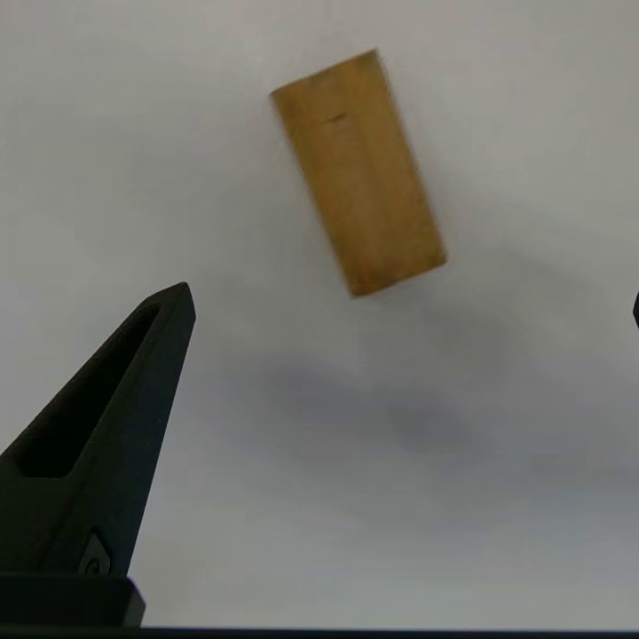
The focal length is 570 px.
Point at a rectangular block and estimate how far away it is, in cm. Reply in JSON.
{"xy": [333, 105], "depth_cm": 14.0}
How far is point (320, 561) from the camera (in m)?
0.22
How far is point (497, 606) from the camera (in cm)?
23.0
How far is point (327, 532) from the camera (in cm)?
21.3
